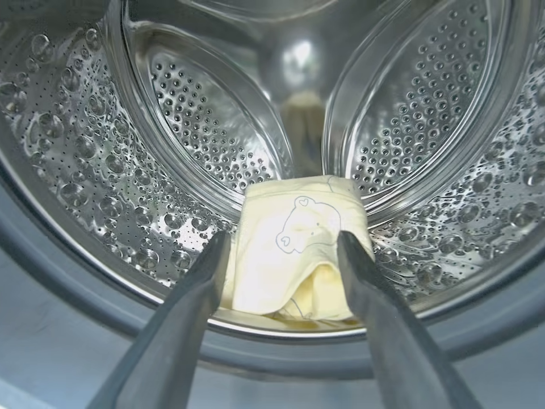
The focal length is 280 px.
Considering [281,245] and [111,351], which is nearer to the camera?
[111,351]

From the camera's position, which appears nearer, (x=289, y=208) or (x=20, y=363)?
(x=20, y=363)

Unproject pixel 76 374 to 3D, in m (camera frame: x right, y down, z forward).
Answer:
(-0.097, 0.084, 0.137)

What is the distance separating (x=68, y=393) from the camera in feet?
0.435

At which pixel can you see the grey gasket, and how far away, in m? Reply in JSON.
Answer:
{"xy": [284, 360], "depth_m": 0.170}

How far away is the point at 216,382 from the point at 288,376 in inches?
1.61

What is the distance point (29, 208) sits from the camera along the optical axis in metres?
0.150

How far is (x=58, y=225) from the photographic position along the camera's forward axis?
0.531ft

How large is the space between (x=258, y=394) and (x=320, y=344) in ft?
0.150

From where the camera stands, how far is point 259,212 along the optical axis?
0.918 feet

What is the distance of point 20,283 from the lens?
139 millimetres

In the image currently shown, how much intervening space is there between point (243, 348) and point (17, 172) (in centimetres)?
16.3

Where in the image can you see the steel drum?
[91,159]

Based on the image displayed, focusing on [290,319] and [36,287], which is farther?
[290,319]

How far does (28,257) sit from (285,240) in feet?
0.587

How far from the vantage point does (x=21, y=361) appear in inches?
5.00

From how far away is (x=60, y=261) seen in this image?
6.21 inches

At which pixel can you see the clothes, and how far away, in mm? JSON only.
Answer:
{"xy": [272, 272], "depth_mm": 241}

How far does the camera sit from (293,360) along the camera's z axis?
0.168 m

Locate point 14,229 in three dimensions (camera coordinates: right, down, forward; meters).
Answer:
(-0.133, 0.013, 0.143)
